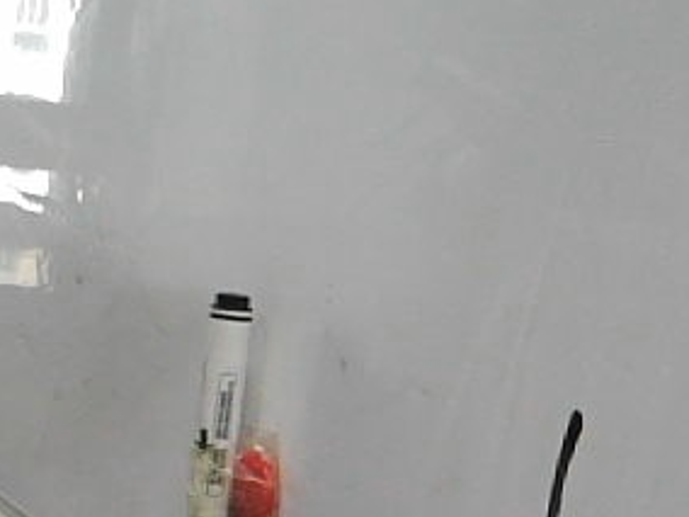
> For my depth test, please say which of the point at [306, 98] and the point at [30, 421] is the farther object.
the point at [30, 421]
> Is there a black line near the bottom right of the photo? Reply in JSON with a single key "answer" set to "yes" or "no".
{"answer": "yes"}
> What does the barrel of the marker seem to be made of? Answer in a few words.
Plastic
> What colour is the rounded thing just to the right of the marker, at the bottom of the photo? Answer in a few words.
Bright orange-red
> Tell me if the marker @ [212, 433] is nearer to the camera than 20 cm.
no
